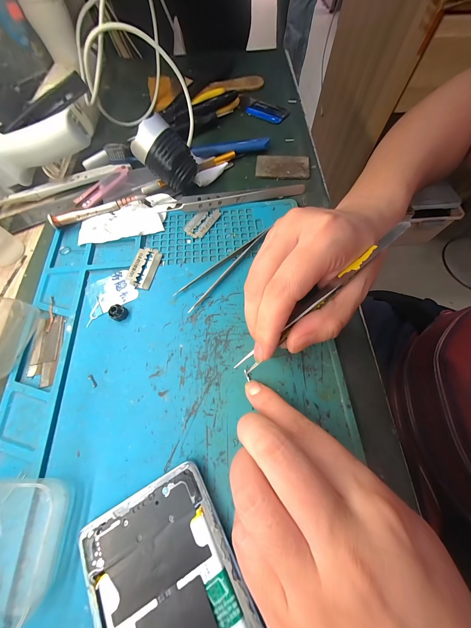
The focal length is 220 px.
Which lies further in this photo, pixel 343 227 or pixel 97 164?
pixel 97 164

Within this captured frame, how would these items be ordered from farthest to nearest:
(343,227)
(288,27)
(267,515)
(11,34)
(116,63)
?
(288,27)
(116,63)
(11,34)
(343,227)
(267,515)

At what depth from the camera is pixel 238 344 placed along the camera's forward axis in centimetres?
17.2

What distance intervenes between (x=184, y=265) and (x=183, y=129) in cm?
19.5

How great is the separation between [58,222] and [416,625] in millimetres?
333

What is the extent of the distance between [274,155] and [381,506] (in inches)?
12.44

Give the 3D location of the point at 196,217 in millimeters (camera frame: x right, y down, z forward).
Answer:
(-40, -99, 223)

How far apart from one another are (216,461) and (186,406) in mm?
40

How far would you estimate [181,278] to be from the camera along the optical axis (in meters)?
0.197

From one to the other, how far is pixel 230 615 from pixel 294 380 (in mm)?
123

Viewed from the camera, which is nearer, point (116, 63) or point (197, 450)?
point (197, 450)

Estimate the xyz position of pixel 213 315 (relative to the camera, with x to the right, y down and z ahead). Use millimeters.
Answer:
(-19, 1, 182)

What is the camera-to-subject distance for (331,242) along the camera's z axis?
0.383ft

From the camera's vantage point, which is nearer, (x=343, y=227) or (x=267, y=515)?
(x=267, y=515)

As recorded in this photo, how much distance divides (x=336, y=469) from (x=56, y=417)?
0.182m

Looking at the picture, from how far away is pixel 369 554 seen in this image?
0.262ft

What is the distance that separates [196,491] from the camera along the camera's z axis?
0.424 ft

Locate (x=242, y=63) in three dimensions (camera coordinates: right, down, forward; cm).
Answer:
(1.1, -42.1, 36.3)

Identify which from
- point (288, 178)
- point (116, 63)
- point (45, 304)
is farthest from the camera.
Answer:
point (116, 63)

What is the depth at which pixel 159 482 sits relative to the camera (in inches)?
5.17

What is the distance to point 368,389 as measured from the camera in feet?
0.519

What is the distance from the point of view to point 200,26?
504 millimetres

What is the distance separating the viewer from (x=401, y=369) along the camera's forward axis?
0.330 m
